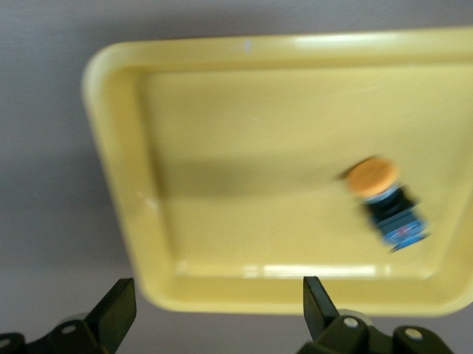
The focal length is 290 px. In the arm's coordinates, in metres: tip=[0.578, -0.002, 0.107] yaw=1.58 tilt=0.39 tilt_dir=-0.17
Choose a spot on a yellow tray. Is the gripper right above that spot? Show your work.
Yellow tray: at (119, 185)
Where the gripper would land: (233, 187)
Error right in the image ≈ -0.092 m
Error up in the image ≈ 0.014 m
Image right, in the arm's axes = (cos(yaw), sin(yaw)) = (cos(1.58), sin(1.58)) = (-0.009, 1.000)
Image up, in the arm's axes = (-sin(yaw), cos(yaw)) = (-1.000, -0.009)
Move = error right × image right + error up × image up = -0.092 × (-0.009, 1.000) + 0.014 × (-1.000, -0.009) = (-0.013, -0.092) m
Target = tip + move = (0.578, -0.002) + (-0.013, -0.092) = (0.565, -0.094) m
Length of the move = √((-0.013)² + (-0.092)²) = 0.093 m
Lined up (within 0.02 m)? 0.093 ≥ 0.02, so no
